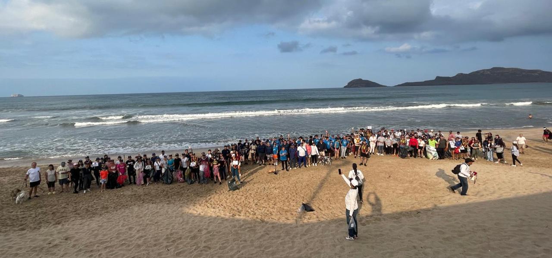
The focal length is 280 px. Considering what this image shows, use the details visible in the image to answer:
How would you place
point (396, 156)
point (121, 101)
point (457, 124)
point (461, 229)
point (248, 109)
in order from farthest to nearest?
point (121, 101) → point (248, 109) → point (457, 124) → point (396, 156) → point (461, 229)

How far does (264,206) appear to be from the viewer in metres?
8.71

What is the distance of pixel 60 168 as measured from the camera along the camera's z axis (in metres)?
10.8

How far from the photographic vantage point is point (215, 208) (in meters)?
8.82

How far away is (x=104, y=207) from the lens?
9391mm

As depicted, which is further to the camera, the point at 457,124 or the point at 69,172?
the point at 457,124

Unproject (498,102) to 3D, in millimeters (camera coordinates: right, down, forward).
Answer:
(36256, -4290, 45750)

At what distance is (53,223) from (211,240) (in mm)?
5128

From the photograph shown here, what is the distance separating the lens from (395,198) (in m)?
8.87

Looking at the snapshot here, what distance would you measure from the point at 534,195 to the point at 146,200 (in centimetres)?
1238

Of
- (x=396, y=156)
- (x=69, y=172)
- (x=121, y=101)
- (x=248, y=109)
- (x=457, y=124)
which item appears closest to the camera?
(x=69, y=172)

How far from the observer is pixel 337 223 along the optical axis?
24.2 feet

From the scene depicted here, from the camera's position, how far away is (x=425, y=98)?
2447 inches

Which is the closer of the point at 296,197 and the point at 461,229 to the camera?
the point at 461,229

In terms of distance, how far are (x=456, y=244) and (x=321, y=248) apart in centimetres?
290

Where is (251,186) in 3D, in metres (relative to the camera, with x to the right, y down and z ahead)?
(-0.92, 2.18, 10.64)

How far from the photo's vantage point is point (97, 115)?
39.6 meters

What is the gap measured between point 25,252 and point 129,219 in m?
2.33

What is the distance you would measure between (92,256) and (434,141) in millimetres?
14179

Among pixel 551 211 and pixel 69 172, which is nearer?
pixel 551 211

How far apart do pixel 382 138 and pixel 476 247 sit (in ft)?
28.7

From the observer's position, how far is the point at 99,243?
276 inches

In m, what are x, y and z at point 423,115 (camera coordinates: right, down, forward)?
(17.31, -1.57, 32.88)
